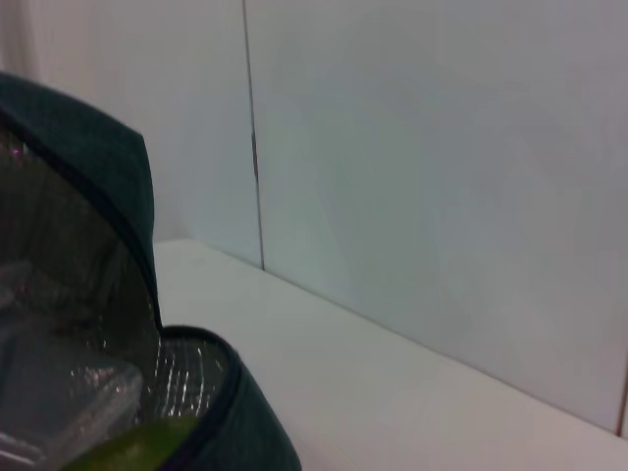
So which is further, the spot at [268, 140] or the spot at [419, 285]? the spot at [268, 140]
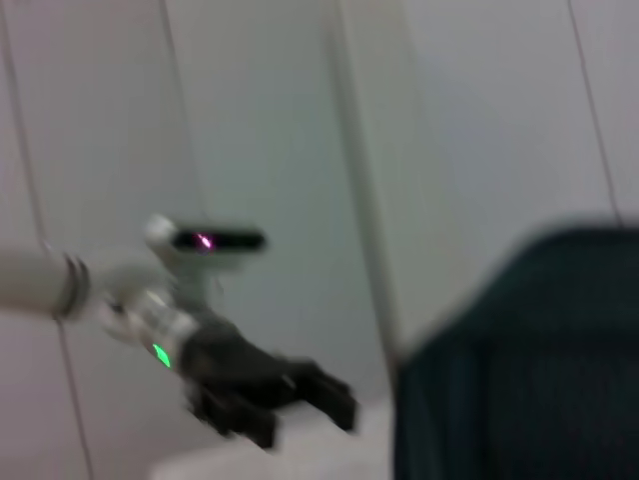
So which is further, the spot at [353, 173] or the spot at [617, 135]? the spot at [353, 173]
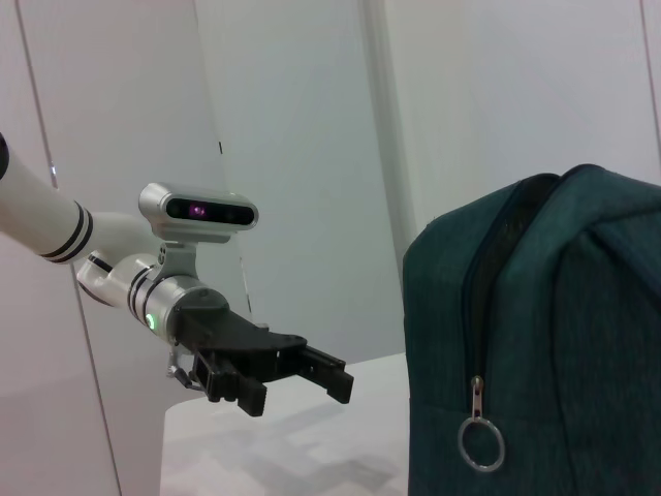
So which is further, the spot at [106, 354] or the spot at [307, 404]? the spot at [106, 354]
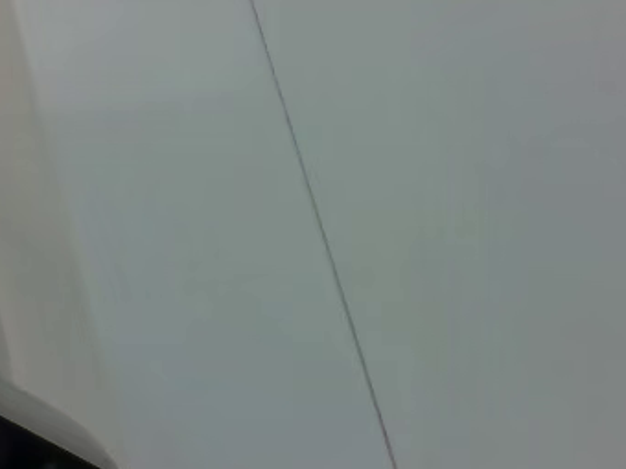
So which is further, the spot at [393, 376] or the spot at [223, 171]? the spot at [223, 171]
